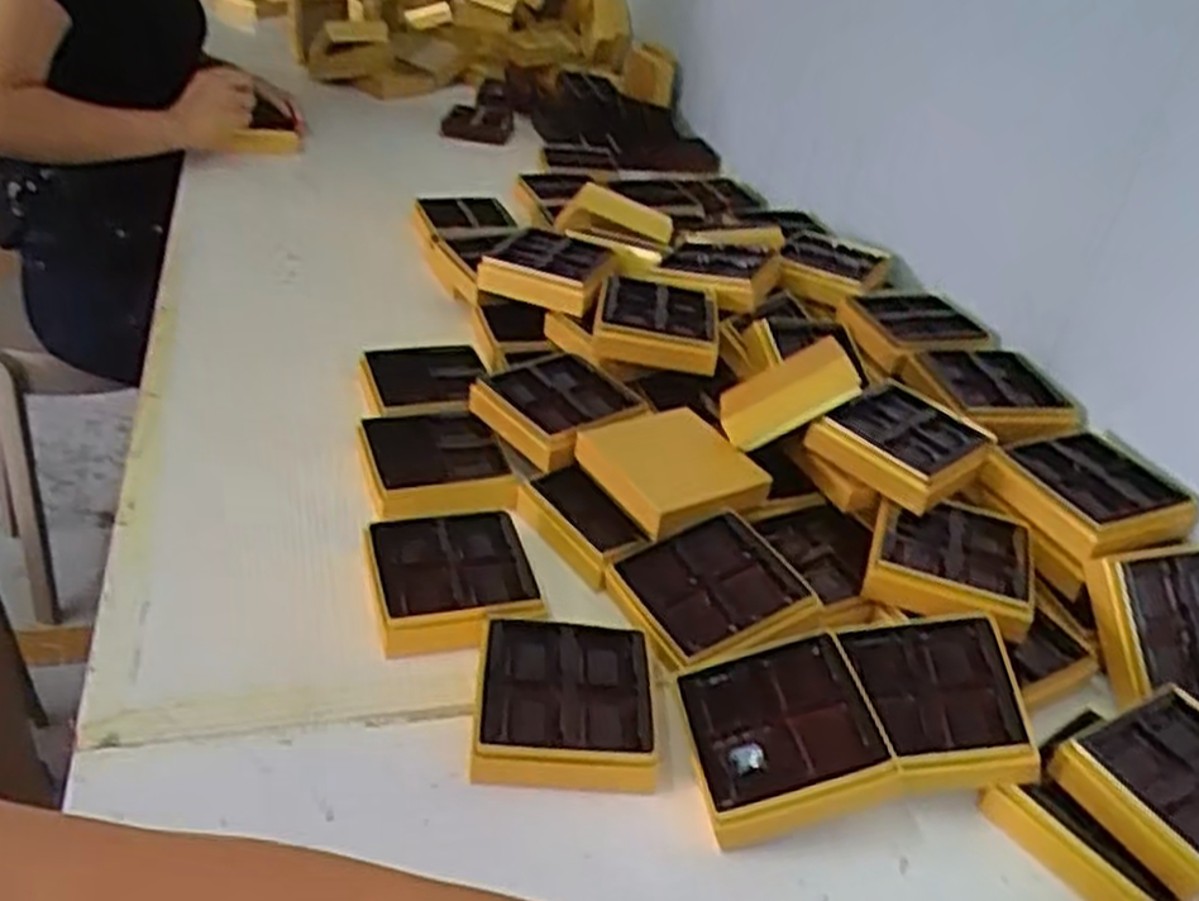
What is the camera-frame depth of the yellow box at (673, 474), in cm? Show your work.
Opposite edges: (575, 444), (771, 485)
True size across the line of sight ~ 14.0 cm
Size in pixels = sqrt((771 - 575)**2 + (485 - 444)**2) = 200 px
Focal length ~ 1010 px
Distance from the camera = focal length * true size / size in pixels = 1010 * 14.0 / 200 = 70.7 cm
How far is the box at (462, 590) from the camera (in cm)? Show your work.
Opposite edges: (372, 592), (533, 572)
True size across the line of sight ~ 10.0 cm
Size in pixels = sqrt((533 - 372)**2 + (592 - 572)**2) = 162 px
Distance from the camera = focal length * true size / size in pixels = 1010 * 10.0 / 162 = 62.3 cm
